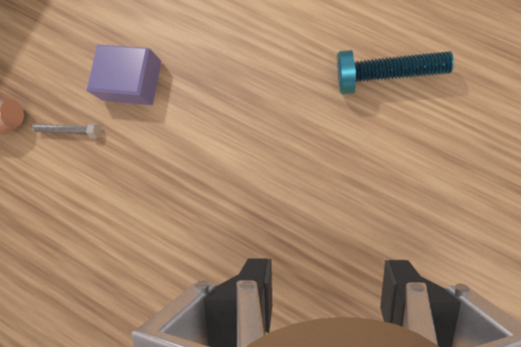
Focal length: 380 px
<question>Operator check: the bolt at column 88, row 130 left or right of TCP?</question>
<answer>From what I can see, left.</answer>
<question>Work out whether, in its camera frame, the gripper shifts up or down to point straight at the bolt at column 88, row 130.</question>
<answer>Up, in its own frame.</answer>
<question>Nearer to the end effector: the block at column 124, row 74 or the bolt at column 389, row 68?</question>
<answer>The closer one is the bolt.</answer>
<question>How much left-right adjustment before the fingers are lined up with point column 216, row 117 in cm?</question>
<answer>6.0 centimetres to the left, roughly.</answer>
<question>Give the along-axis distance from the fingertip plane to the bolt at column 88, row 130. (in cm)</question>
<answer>I'd say 8.1 centimetres.</answer>
